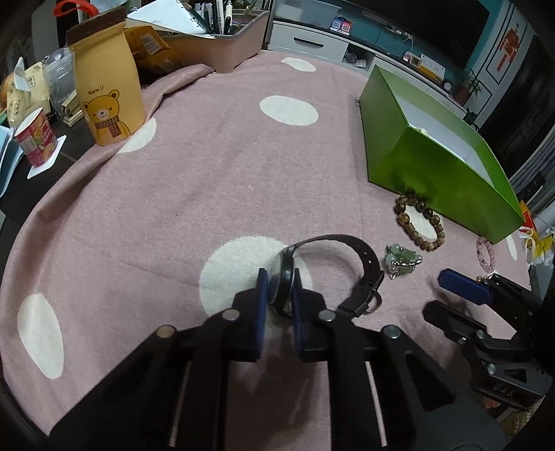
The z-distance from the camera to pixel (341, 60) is 1.31 m.
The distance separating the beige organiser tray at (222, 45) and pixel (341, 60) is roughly 1.61 m.
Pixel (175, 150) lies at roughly 0.17 m from the camera.
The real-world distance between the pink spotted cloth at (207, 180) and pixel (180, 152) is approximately 0.04 m.
